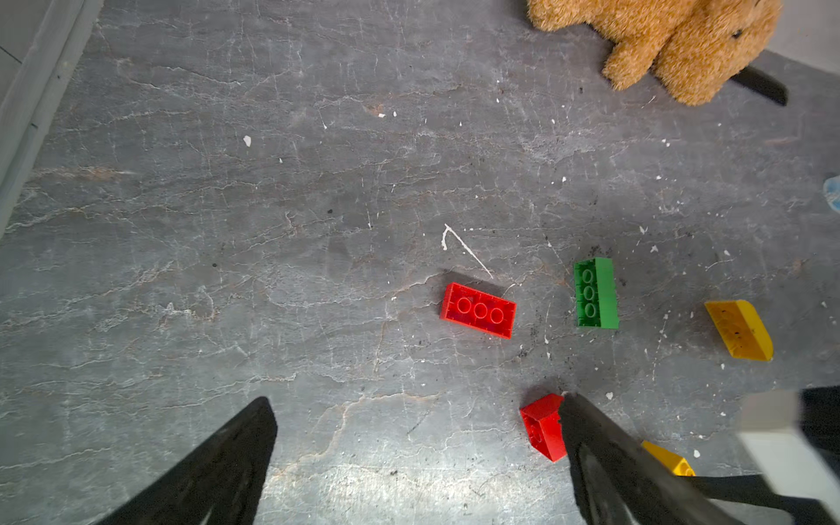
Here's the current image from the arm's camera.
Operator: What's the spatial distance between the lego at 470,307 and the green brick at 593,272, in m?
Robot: 0.133 meters
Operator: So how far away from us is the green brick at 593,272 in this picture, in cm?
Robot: 29.2 centimeters
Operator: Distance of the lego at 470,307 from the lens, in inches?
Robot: 10.3 inches
